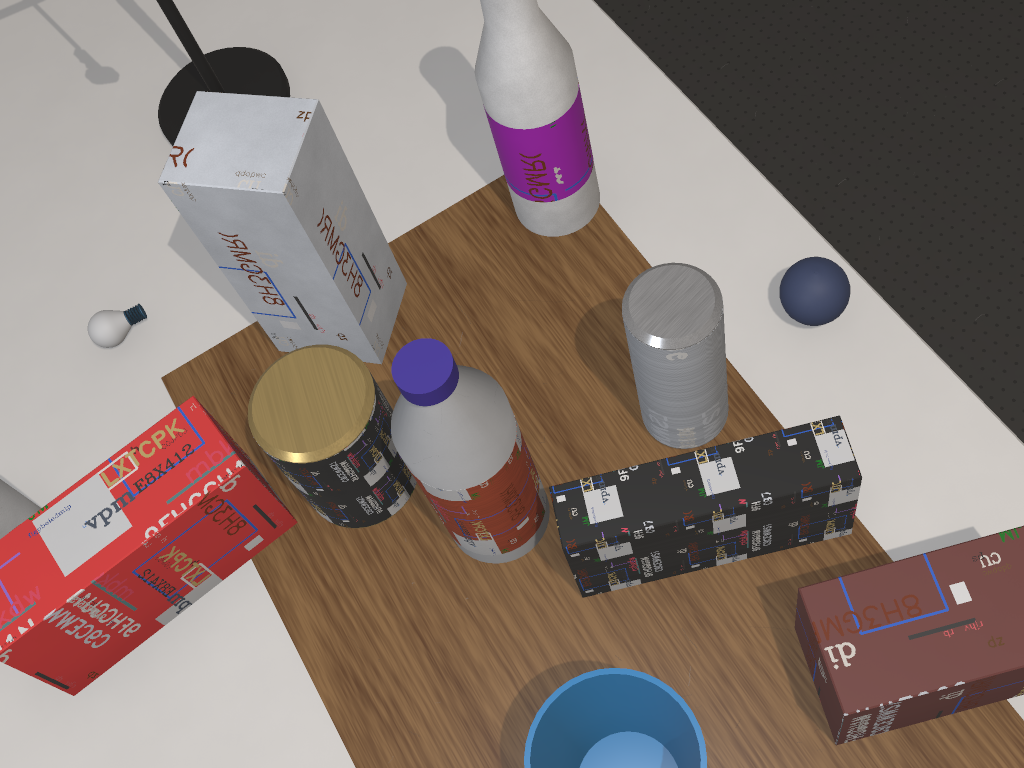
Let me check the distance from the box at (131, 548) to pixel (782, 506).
around 14.1 in
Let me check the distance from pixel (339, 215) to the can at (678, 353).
around 8.7 in
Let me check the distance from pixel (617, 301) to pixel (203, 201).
around 10.9 in
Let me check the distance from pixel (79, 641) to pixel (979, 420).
around 21.3 in
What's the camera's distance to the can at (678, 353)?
around 24.8 in
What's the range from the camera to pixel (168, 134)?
around 36.2 in
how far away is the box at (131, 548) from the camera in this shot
around 26.5 in
